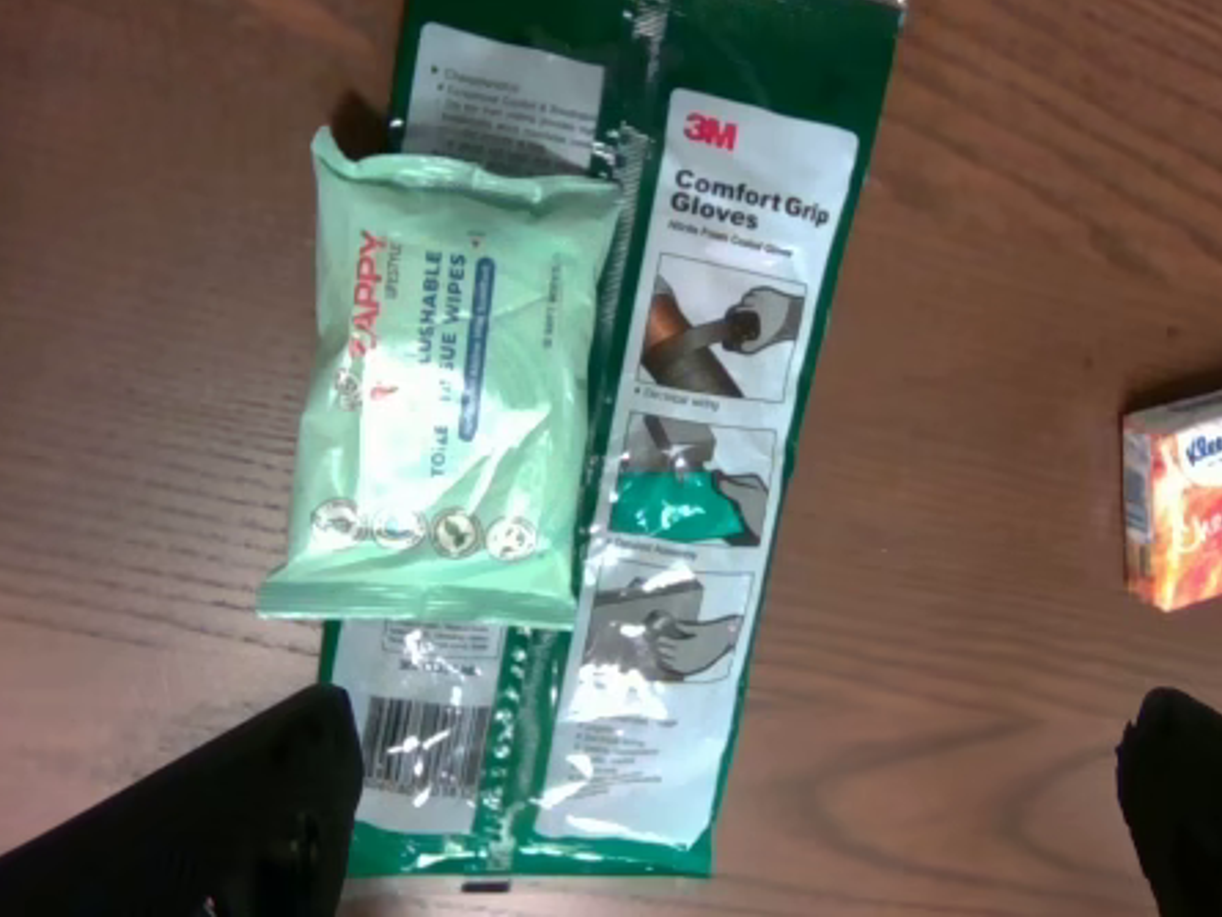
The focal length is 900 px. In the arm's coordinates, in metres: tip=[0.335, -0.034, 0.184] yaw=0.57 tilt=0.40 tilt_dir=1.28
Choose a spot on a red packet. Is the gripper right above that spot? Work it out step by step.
Red packet: pixel (1201, 440)
Going straight down, the gripper lands at: (556, 435)
Error right in the image ≈ 0.235 m
Error up in the image ≈ -0.017 m
Image right, in the arm's axes = (cos(yaw), sin(yaw)) = (cos(0.57), sin(0.57)) = (0.842, 0.540)
Image up, in the arm's axes = (-sin(yaw), cos(yaw)) = (-0.540, 0.842)
Move = error right × image right + error up × image up = 0.235 × (0.842, 0.540) + (-0.017) × (-0.540, 0.842) = (0.207, 0.113) m
Goal = tip + move = (0.335, -0.034) + (0.207, 0.113) = (0.542, 0.079) m
Distance to move = √(0.207² + 0.113²) = 0.236 m
Lined up (within 0.02 m)? 0.236 ≥ 0.02, so no
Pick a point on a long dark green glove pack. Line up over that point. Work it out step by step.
Long dark green glove pack: pixel (657, 61)
Going straight down, the gripper lands at: (556, 435)
Error right in the image ≈ 0.033 m
Error up in the image ≈ 0.102 m
Image right, in the arm's axes = (cos(yaw), sin(yaw)) = (cos(0.57), sin(0.57)) = (0.842, 0.540)
Image up, in the arm's axes = (-sin(yaw), cos(yaw)) = (-0.540, 0.842)
Move = error right × image right + error up × image up = 0.033 × (0.842, 0.540) + 0.102 × (-0.540, 0.842) = (-0.027, 0.104) m
Goal = tip + move = (0.335, -0.034) + (-0.027, 0.104) = (0.308, 0.070) m
Distance to move = √((-0.027)² + 0.104²) = 0.107 m
Already lined up (within 0.02 m)? 0.107 ≥ 0.02, so no
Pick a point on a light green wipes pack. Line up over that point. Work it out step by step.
Light green wipes pack: pixel (462, 248)
Going straight down, the gripper lands at: (556, 435)
Error right in the image ≈ -0.023 m
Error up in the image ≈ 0.050 m
Image right, in the arm's axes = (cos(yaw), sin(yaw)) = (cos(0.57), sin(0.57)) = (0.842, 0.540)
Image up, in the arm's axes = (-sin(yaw), cos(yaw)) = (-0.540, 0.842)
Move = error right × image right + error up × image up = -0.023 × (0.842, 0.540) + 0.050 × (-0.540, 0.842) = (-0.046, 0.030) m
Goal = tip + move = (0.335, -0.034) + (-0.046, 0.030) = (0.289, -0.004) m
Distance to move = √((-0.046)² + 0.030²) = 0.055 m
Already lined up (within 0.02 m)? 0.055 ≥ 0.02, so no
